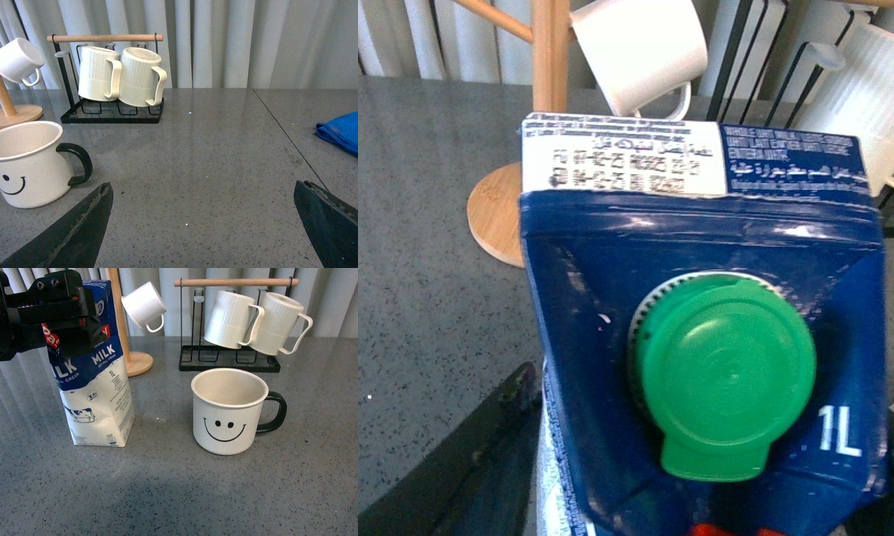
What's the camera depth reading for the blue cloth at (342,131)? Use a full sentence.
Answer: The blue cloth at (342,131) has a depth from the camera of 41.2 centimetres.
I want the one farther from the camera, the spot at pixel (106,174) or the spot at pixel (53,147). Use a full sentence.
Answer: Seen from the camera, of the spot at pixel (106,174) and the spot at pixel (53,147) the further one is the spot at pixel (106,174).
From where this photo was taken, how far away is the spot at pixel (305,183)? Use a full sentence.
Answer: The spot at pixel (305,183) has a depth from the camera of 9.3 centimetres.
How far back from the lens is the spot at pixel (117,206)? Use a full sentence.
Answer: From the lens, the spot at pixel (117,206) is about 29.7 centimetres away.
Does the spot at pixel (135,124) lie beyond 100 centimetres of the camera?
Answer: no
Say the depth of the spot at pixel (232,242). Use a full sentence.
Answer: In this image, the depth of the spot at pixel (232,242) is roughly 24.9 centimetres.
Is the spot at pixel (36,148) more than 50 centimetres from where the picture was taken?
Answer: no
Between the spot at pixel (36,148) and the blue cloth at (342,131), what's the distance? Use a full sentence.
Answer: Measured in 3D, the distance from the spot at pixel (36,148) to the blue cloth at (342,131) is 52.0 centimetres.
